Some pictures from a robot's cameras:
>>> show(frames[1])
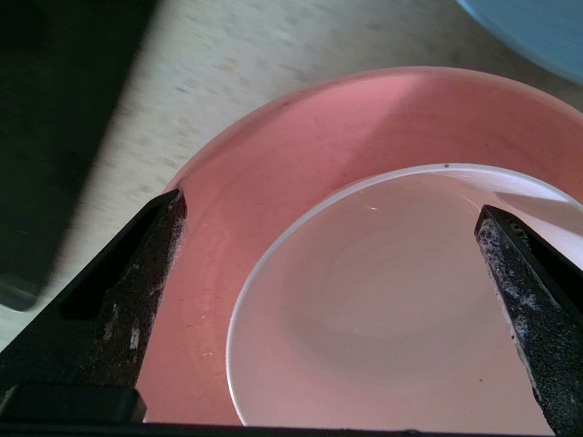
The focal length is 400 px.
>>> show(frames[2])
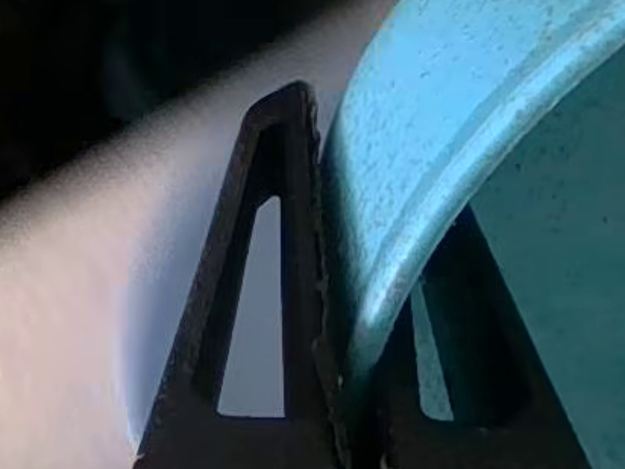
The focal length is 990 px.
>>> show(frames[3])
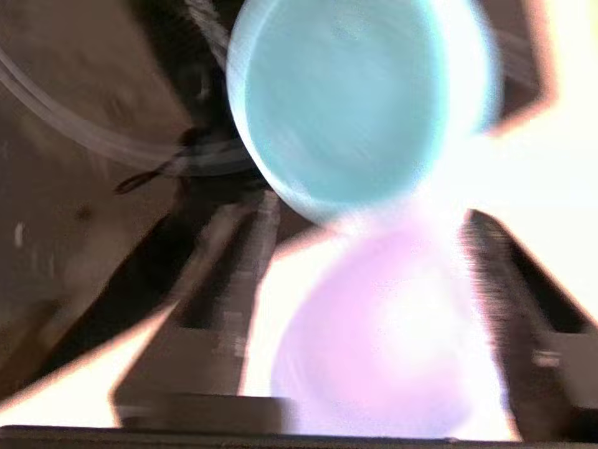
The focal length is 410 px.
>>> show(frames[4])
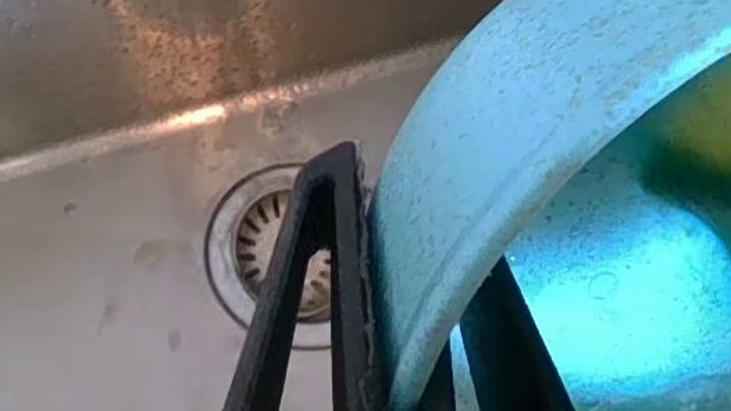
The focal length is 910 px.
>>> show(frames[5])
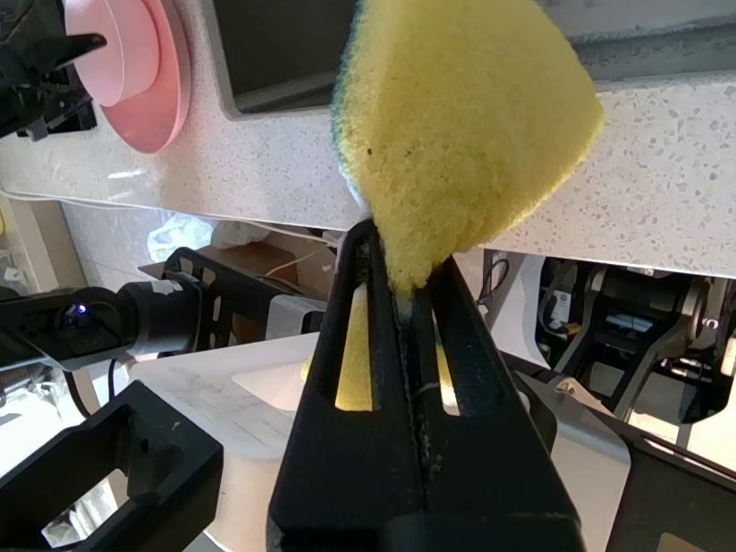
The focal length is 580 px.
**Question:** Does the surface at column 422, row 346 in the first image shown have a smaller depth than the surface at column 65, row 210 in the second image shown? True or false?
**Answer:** true

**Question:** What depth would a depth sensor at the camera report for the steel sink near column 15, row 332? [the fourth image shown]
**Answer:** around 49 cm

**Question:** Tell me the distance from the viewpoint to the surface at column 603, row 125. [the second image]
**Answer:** around 17 cm

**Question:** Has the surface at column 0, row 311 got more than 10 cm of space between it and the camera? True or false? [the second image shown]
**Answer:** true

